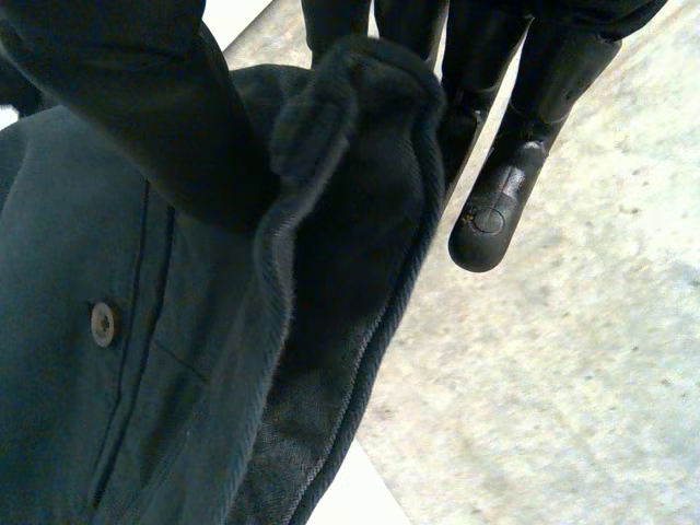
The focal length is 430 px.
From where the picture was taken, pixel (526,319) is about 67.1 centimetres away.
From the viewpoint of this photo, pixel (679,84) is 62.7 centimetres away.
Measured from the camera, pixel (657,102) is 63.5 centimetres away.
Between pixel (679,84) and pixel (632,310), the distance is 33.8 centimetres.
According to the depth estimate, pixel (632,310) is 62.2 centimetres from the camera.
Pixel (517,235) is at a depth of 68.7 centimetres.
